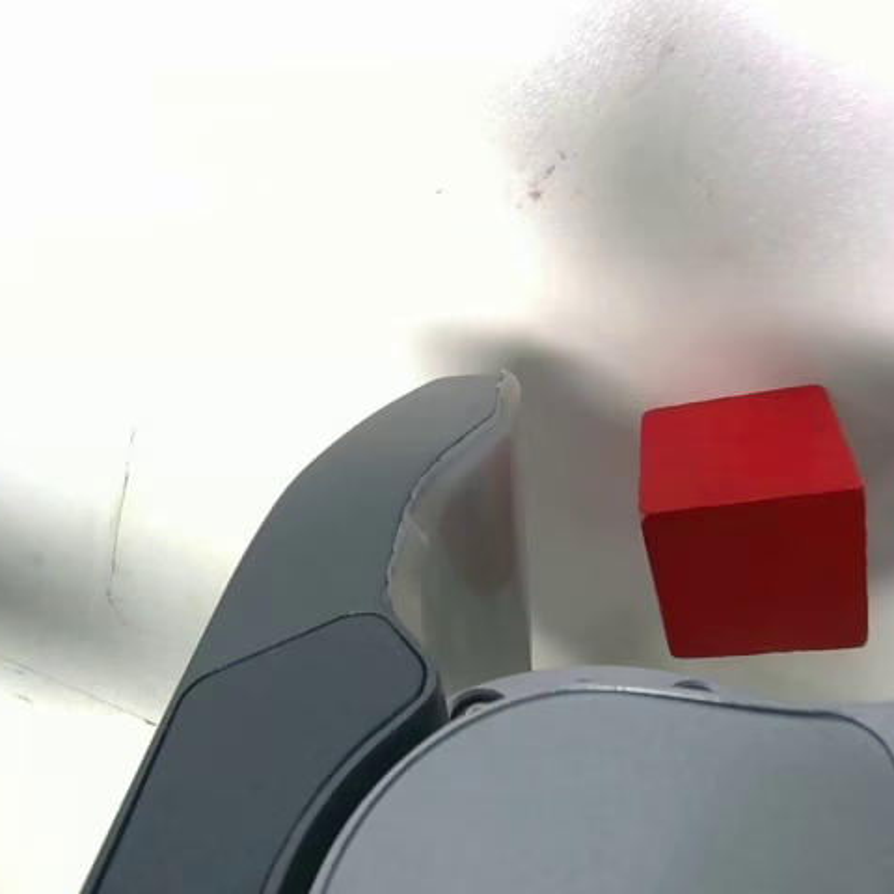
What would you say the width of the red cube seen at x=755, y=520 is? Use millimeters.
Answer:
37 mm.
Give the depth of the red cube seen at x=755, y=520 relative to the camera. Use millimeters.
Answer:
124 mm.
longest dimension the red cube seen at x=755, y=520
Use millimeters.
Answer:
54 mm.
